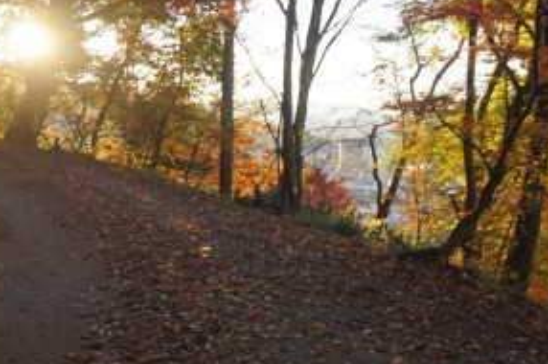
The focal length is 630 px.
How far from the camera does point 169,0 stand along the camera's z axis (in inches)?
741

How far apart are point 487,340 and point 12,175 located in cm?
1217

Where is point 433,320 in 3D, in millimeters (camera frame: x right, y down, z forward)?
(1947, 1680, 7634)

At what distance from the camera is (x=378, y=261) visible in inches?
394

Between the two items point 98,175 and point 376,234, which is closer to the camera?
point 376,234

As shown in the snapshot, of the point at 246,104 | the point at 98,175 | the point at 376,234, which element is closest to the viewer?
the point at 376,234

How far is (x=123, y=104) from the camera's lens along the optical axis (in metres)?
26.4

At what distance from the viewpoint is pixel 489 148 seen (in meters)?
15.8

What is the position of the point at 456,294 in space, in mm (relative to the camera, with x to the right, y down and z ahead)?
(2533, 1550, 8629)

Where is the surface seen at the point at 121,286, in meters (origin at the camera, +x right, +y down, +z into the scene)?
(-1.83, 1.27, 8.39)

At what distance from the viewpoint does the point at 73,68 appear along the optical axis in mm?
22567

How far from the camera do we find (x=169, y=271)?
9014 millimetres

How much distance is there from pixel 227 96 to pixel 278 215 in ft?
18.4

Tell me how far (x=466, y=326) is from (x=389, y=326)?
38.8 inches

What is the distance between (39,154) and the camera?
63.7ft

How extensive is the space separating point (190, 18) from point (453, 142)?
9.10m

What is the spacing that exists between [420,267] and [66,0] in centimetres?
1507

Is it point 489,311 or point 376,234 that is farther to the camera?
point 376,234

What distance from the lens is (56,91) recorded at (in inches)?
992

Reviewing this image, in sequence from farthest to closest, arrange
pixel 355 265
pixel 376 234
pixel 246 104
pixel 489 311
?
1. pixel 246 104
2. pixel 376 234
3. pixel 355 265
4. pixel 489 311

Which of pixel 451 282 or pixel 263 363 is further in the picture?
pixel 451 282

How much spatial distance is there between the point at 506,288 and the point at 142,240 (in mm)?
5803

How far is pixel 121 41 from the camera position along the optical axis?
2421cm
